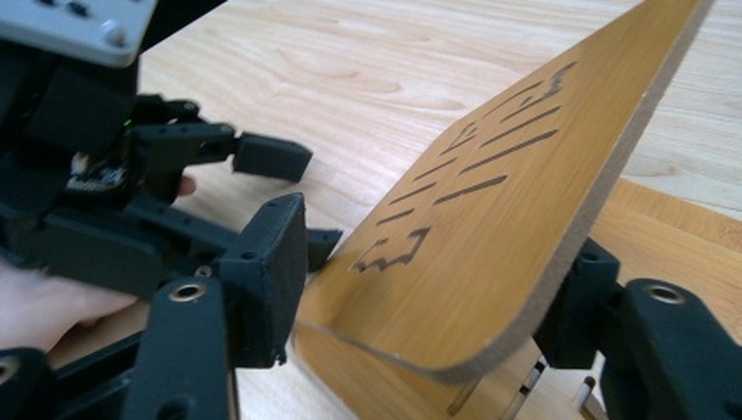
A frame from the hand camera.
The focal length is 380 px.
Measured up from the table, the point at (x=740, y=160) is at 0.0 cm.
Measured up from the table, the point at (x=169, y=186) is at 3.6 cm.
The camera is 15.8 cm above the table.
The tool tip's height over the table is 6.6 cm.
